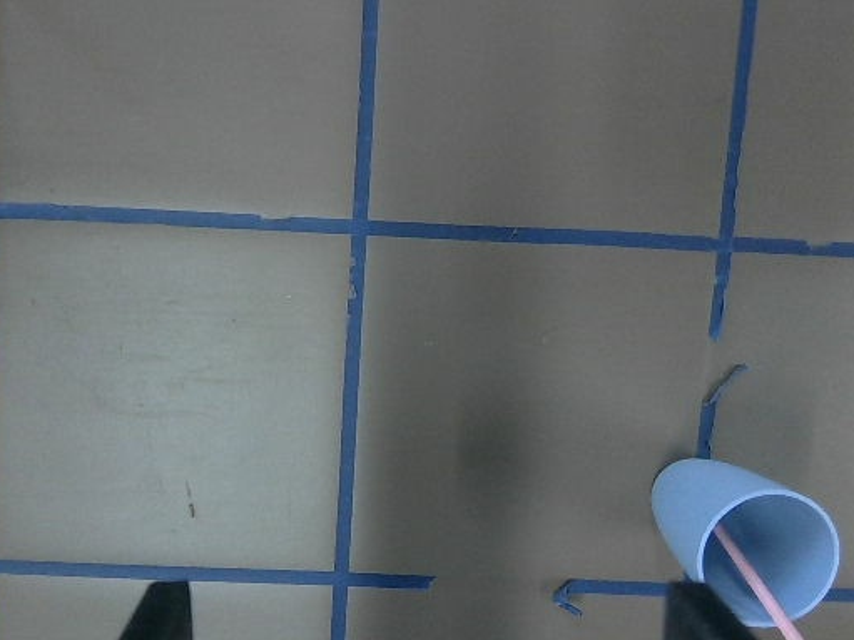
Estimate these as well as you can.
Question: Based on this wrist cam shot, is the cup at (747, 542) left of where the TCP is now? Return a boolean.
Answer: false

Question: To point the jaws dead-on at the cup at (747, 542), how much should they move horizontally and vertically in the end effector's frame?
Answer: To line the gripper up with the cup at (747, 542) in its own frame, it should move 9.3 inches right and 4.7 inches down.

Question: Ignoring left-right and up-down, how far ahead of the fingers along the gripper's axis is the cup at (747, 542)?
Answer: Along the gripper's pointing direction, the cup at (747, 542) lies ahead of the fingertips by 12.8 inches.

